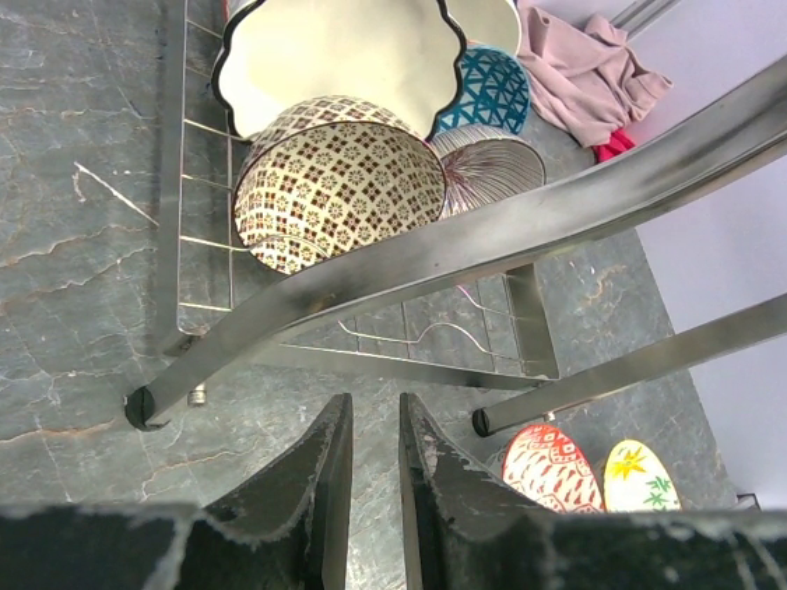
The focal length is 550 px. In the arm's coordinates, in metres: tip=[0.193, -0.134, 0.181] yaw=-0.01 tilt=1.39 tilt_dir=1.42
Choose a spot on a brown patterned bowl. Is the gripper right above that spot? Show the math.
Brown patterned bowl: pixel (338, 178)
Going straight down, the gripper lands at: (163, 498)
Error right in the picture ≈ 0.033 m
Error up in the picture ≈ 0.155 m
Picture right, in the arm's axes = (cos(yaw), sin(yaw)) = (cos(-0.01), sin(-0.01)) = (1.000, -0.010)
Picture up, in the arm's axes = (-sin(yaw), cos(yaw)) = (0.010, 1.000)
Move = error right * picture right + error up * picture up = 0.033 * (1.000, -0.010) + 0.155 * (0.010, 1.000) = (0.035, 0.155) m
Target = tip + move = (0.193, -0.134) + (0.035, 0.155) = (0.228, 0.021) m
Length of the move = sqrt(0.035^2 + 0.155^2) = 0.159 m
Lined up (within 0.02 m)? 0.159 >= 0.02, so no
